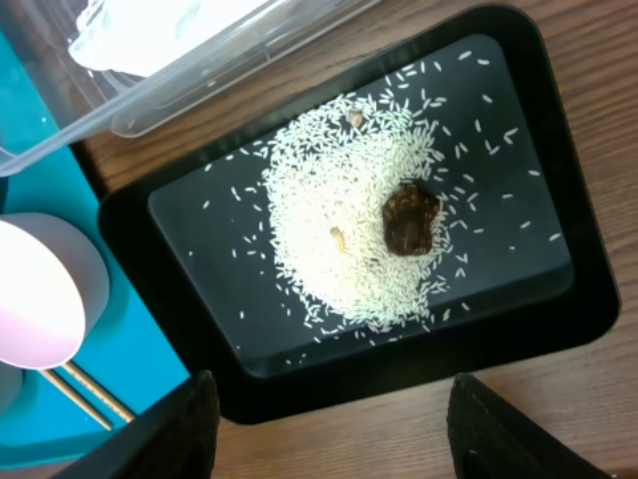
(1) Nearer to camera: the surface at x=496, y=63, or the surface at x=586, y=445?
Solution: Between the surface at x=496, y=63 and the surface at x=586, y=445, the one more in the foreground is the surface at x=496, y=63.
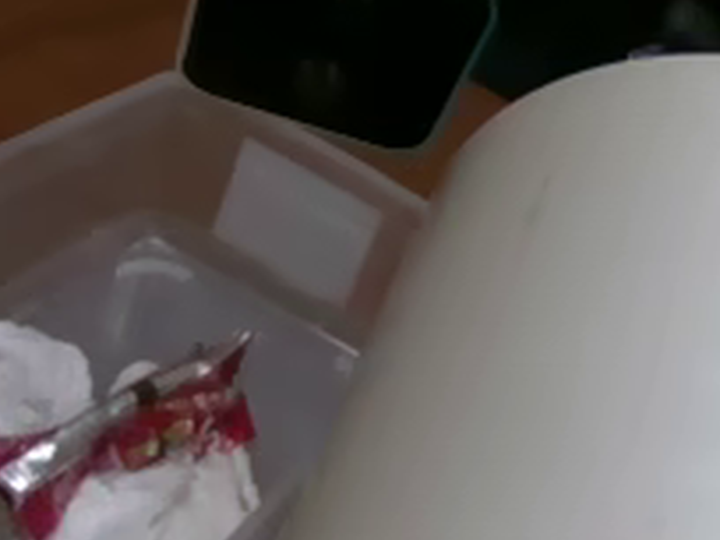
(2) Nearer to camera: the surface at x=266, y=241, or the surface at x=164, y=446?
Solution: Between the surface at x=266, y=241 and the surface at x=164, y=446, the one more in the foreground is the surface at x=164, y=446.
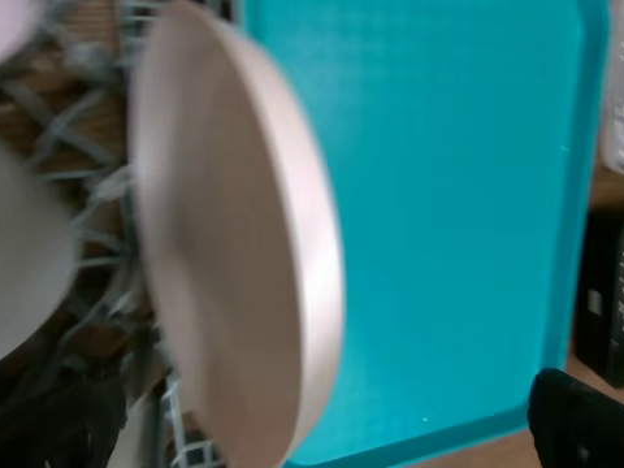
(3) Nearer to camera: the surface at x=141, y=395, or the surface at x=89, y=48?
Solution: Between the surface at x=141, y=395 and the surface at x=89, y=48, the one more in the foreground is the surface at x=89, y=48.
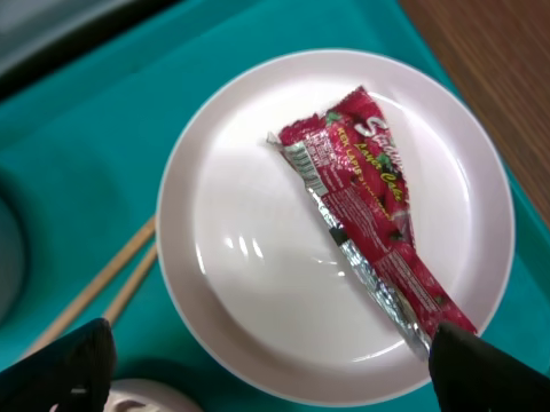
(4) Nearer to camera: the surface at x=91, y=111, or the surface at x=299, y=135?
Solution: Between the surface at x=91, y=111 and the surface at x=299, y=135, the one more in the foreground is the surface at x=299, y=135.
